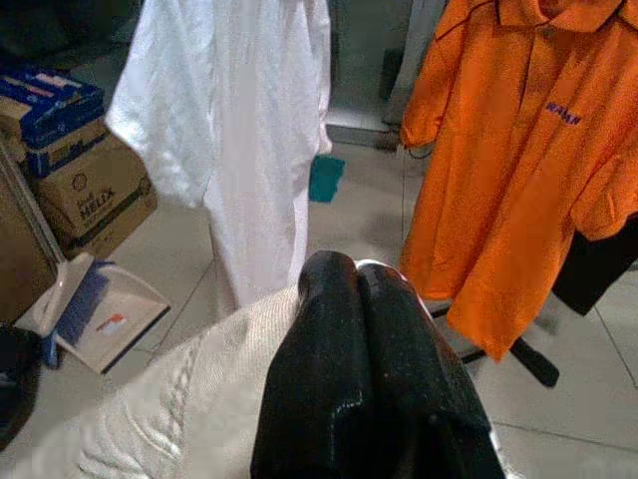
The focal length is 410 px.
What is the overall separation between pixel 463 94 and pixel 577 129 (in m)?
0.199

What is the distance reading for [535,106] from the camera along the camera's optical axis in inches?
24.01

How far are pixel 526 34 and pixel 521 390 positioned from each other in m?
0.761

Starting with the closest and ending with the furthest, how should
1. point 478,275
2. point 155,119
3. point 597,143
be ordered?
point 155,119 → point 597,143 → point 478,275

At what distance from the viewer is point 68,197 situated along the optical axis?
3.305 feet

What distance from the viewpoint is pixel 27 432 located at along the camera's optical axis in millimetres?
813

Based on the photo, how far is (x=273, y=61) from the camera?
497 mm

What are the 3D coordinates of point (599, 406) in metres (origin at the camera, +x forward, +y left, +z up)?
(0.926, -0.639, -0.387)

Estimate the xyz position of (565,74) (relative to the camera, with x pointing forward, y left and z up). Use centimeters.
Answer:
(56.0, -33.9, 22.8)

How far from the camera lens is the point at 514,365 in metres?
0.995

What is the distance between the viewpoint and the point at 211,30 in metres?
0.373

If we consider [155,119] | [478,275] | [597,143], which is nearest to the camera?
[155,119]

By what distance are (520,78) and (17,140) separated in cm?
104.7

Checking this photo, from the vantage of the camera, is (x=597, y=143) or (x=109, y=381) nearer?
(x=597, y=143)

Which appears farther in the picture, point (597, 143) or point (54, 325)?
point (54, 325)

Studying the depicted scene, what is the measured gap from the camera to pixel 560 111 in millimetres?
577

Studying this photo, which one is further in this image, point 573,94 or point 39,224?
point 39,224

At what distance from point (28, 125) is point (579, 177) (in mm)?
1100

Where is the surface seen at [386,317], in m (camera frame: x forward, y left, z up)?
(0.070, -0.011, -0.014)

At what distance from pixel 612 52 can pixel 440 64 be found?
0.876ft

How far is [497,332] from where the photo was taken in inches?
31.38

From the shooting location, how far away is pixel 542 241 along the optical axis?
0.651m

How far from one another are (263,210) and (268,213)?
0.044ft
